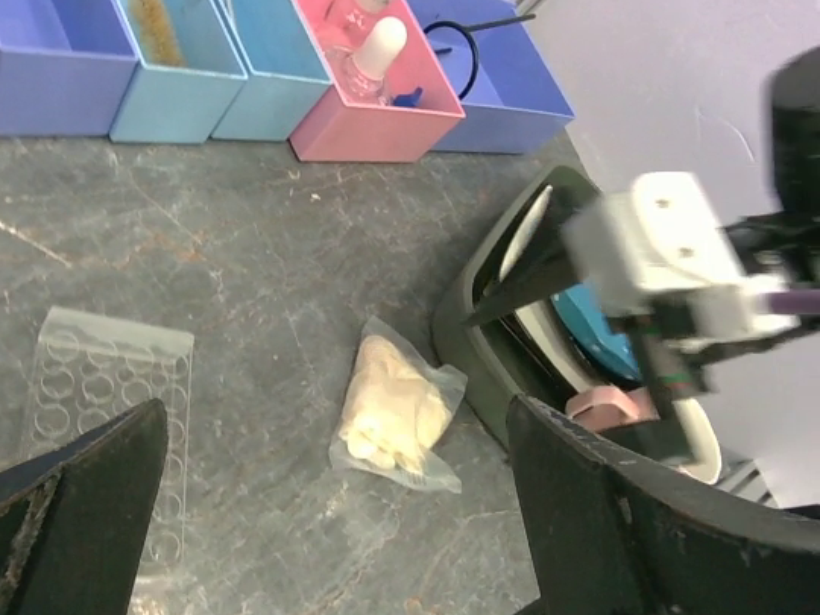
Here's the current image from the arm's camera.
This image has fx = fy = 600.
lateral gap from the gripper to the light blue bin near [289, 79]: Left 3.5 centimetres
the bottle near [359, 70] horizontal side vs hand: Right
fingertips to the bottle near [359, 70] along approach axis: 38.2 centimetres
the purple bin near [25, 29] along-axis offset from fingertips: 32.3 centimetres
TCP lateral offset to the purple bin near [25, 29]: Left 20.7 centimetres
